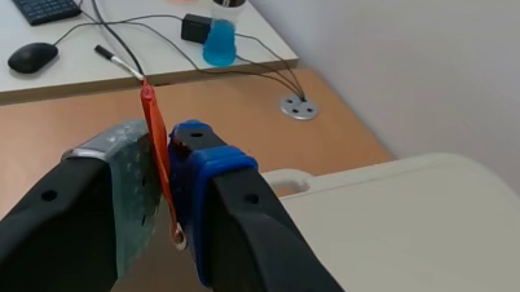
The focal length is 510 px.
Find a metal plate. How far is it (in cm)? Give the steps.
Position in the image: (303, 111)
Edge pixels: (279, 103), (317, 113)
Apparent span = sqrt((317 - 279)^2 + (113 - 103)^2) = 39 px
Actual span ≈ 7.2 cm
Distance from the camera = focal length * actual span / apparent span = 510 * 7.2 / 39 = 94.2 cm
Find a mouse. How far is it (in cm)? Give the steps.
Position in the image: (32, 57)
Edge pixels: (13, 70), (52, 44)
Apparent span = sqrt((52 - 13)^2 + (70 - 44)^2) = 47 px
Actual span ≈ 8.9 cm
Distance from the camera = focal length * actual span / apparent span = 510 * 8.9 / 47 = 96.6 cm
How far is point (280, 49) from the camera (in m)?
1.070
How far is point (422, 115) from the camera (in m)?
0.809
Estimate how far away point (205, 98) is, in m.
0.932
